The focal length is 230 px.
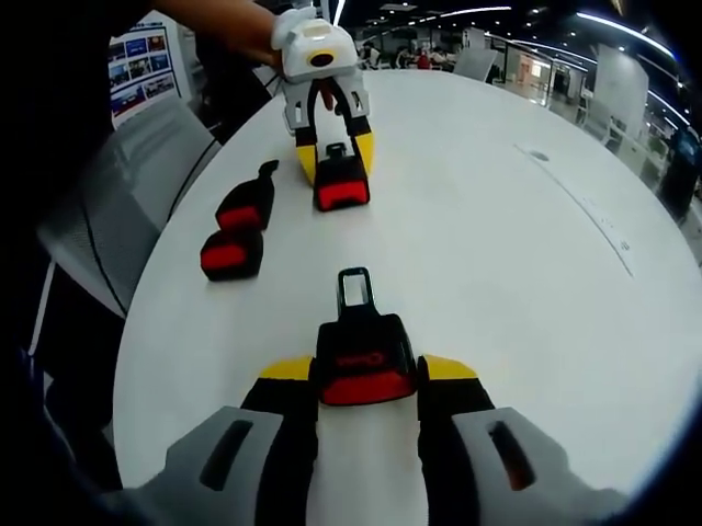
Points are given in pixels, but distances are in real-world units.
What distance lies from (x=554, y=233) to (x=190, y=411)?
14.35 inches

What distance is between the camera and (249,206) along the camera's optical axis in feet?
0.65

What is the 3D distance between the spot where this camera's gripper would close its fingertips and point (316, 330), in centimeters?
4.1

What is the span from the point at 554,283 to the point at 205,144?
64.6 cm

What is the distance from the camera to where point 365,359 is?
10.5 cm

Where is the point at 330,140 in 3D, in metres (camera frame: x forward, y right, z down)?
(0.357, -0.048, -0.200)

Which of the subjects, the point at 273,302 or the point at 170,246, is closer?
the point at 273,302

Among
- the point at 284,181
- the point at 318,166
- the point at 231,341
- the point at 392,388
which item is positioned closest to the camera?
the point at 392,388

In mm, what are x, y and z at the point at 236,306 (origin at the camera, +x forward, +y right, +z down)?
(163, -97, 38)

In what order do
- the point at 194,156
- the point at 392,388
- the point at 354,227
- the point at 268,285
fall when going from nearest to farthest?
the point at 392,388, the point at 268,285, the point at 354,227, the point at 194,156

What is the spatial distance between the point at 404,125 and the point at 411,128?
2.4 centimetres

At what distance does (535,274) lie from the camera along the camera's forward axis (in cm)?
15.4

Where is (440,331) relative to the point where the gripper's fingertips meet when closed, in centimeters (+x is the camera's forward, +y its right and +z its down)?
(1.2, 4.9, -1.4)

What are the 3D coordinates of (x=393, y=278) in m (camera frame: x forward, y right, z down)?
(0.168, 0.025, 0.015)

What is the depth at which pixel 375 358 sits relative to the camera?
10.5cm

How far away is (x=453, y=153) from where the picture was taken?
0.29m

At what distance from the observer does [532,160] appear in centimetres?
28.7

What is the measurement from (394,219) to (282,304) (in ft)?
0.40

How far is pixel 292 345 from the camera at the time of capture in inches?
5.54

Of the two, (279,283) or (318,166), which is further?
(318,166)

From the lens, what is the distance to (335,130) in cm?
39.0

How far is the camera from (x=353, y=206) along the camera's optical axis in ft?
0.74

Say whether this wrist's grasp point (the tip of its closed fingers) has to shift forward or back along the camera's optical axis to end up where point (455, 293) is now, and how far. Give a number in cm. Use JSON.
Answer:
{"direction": "forward", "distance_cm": 2.9}

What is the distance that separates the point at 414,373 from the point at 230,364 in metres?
0.12

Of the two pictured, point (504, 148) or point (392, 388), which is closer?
point (392, 388)

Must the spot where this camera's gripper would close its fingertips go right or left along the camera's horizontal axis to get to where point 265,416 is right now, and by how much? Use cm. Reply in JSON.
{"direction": "left", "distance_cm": 3.3}
